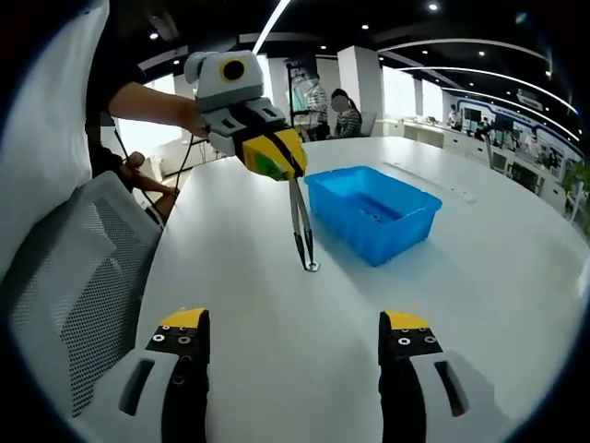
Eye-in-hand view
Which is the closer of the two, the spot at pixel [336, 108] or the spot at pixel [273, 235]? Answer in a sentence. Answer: The spot at pixel [273, 235] is closer.
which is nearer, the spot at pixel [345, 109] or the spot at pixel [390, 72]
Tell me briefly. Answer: Closer: the spot at pixel [345, 109]
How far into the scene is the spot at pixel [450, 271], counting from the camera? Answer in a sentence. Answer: That's 16.3 centimeters.
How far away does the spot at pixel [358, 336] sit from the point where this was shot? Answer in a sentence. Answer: I'd estimate 12.9 centimeters.
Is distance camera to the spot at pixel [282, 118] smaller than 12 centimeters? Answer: Nope
